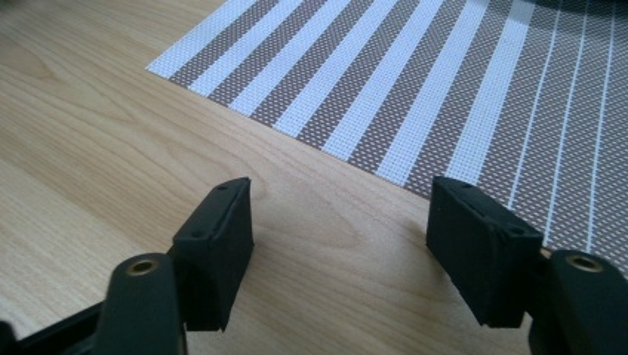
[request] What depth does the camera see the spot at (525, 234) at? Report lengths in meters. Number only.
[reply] 0.061
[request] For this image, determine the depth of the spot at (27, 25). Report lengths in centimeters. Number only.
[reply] 16.5
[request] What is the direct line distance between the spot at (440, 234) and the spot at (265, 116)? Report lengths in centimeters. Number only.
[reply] 8.3
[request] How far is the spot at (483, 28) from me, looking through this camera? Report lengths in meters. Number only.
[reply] 0.163
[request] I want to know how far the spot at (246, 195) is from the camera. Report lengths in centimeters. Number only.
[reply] 8.6
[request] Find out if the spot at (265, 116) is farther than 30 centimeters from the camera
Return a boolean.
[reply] false
